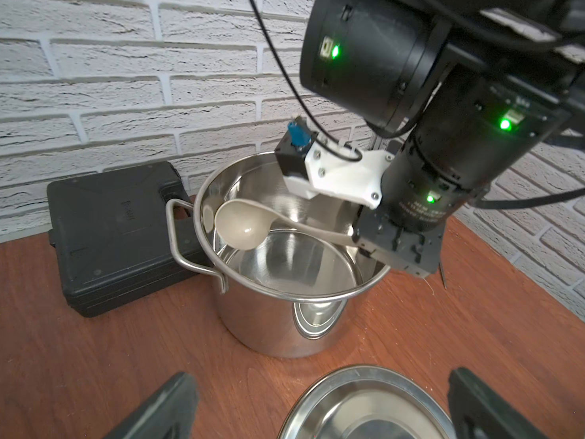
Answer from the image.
For the fingers to line up with the pot @ column 262, row 310, the hand should shift 68 millimetres left.
Looking through the camera, the pot @ column 262, row 310 is about 296 millimetres away.
